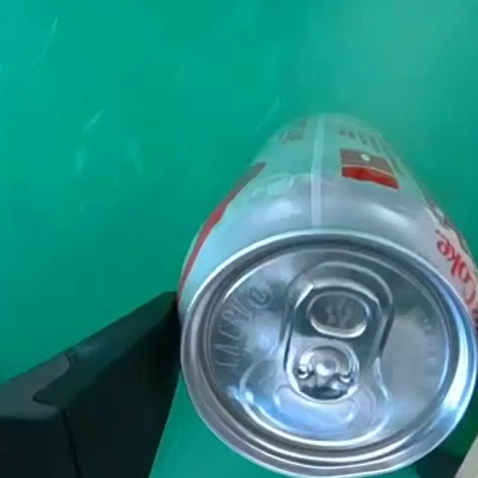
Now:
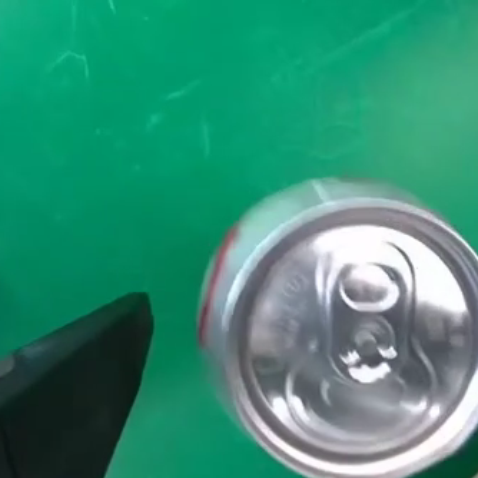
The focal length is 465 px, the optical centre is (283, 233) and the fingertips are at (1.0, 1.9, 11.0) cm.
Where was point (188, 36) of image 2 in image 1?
[79, 64]
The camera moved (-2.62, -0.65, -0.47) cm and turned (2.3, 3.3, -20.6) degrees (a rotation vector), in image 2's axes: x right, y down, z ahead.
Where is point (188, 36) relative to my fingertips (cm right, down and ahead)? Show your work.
Same point in image 1: (79, 64)
Lens distortion: small
Corrected for the turn = (79, 64) rotated by (-2.3, -3.3, 20.6) degrees = (121, 15)
Parallax in x = 121 − 188 = -67 px
Pixels from centre = 121 − 283 = -162 px
Depth = (focal length × move right − pixels from centre × move ahead) / parallax = (465 × (-2.62) − (-162) × (-0.47)) / (-67) = (-1218.3 − 76.14) / (-67) = -1294.44 / (-67) = 19.3 cm
Right of the camera = (x − centre x) × depth / focal length = (188 − 283) × 19.3 / 465 = -3.9 cm
Down from the camera = (y − centre y) × depth / focal length = (36 − 233) × 19.3 / 465 = -8.2 cm
Offset = (right, down, depth) − fingertips = (-3.9, -8.2, 19.3) − (1.0, 1.9, 11.0) = (-4.9, -10.1, 8.3) cm
Would the fingertips close on that exact spot? no
